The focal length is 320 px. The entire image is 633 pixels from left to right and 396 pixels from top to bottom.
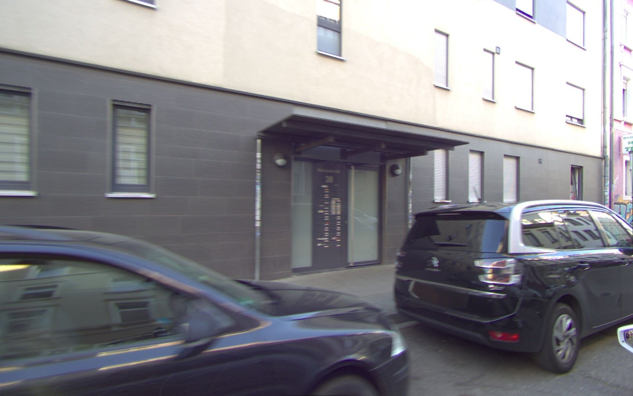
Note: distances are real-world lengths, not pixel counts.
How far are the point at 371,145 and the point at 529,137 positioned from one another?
25.2 feet

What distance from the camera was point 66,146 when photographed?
4.50m

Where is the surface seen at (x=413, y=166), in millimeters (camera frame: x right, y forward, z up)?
(2317, 7923, 803)

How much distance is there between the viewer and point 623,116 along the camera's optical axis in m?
14.2

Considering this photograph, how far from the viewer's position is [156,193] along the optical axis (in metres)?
5.07

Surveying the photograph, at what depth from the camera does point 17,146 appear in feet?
14.8

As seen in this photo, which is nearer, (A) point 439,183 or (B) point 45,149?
(B) point 45,149

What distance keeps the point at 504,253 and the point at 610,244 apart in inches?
87.2

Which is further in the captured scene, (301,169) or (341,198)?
(341,198)

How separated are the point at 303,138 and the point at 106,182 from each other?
128 inches

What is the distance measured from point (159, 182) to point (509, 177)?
9.91m

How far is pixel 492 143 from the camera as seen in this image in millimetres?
9572

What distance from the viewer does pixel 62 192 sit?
14.7 ft

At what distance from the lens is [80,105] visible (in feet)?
15.1

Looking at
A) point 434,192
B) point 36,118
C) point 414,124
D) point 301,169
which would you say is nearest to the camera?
point 36,118

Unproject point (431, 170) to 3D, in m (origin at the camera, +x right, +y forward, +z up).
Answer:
(2.84, 8.22, 0.74)

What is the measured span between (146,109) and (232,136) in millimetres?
1367

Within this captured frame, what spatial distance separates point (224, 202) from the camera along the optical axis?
18.4 ft

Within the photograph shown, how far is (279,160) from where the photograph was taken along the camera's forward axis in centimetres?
606

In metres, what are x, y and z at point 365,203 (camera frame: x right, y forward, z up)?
(1.07, 7.45, -0.07)

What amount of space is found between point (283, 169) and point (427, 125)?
13.5 feet

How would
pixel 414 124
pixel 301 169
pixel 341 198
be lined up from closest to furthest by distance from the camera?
1. pixel 301 169
2. pixel 341 198
3. pixel 414 124

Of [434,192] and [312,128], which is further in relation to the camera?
[434,192]
